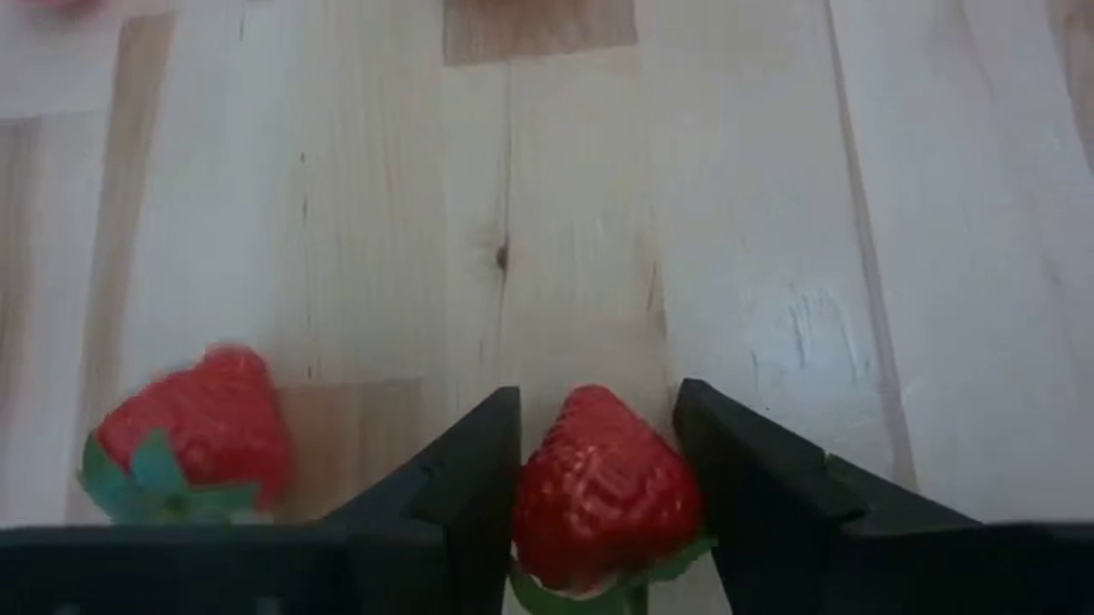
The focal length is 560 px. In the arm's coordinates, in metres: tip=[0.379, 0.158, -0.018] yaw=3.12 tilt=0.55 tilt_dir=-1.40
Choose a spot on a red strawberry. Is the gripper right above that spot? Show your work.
Red strawberry: at (602, 487)
Going straight down, the gripper lands at: (603, 405)
Gap right in the picture ≈ 0.000 m
Gap up in the picture ≈ -0.012 m
Picture right, in the arm's axes = (cos(yaw), sin(yaw)) = (cos(3.12), sin(3.12)) = (-1.000, 0.022)
Picture up, in the arm's axes = (-sin(yaw), cos(yaw)) = (-0.022, -1.000)
Move = gap right × picture right + gap up × picture up = 0.000 × (-1.000, 0.022) + (-0.012) × (-0.022, -1.000) = (0.000, 0.012) m
Target = tip + move = (0.379, 0.158) + (0.000, 0.012) = (0.379, 0.170) m
Length of the move = √(0.000² + 0.012²) = 0.012 m
Lined up (within 0.02 m)? 0.012 < 0.02, so yes
